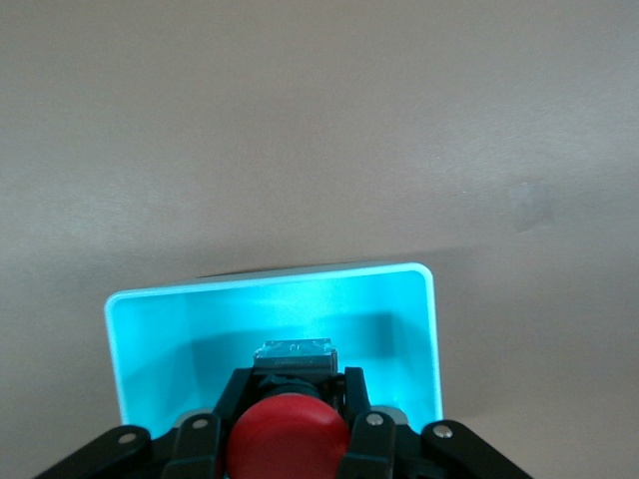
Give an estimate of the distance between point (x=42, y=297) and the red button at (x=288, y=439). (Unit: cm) I'd say 20.3 cm.
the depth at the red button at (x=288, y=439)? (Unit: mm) Approximately 114 mm.
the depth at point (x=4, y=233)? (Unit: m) 0.231 m, roughly.
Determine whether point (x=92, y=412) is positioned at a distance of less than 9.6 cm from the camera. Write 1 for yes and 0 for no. 0
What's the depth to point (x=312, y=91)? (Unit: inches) 9.0 in.
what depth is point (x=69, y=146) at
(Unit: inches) It's roughly 9.0 in from the lens.
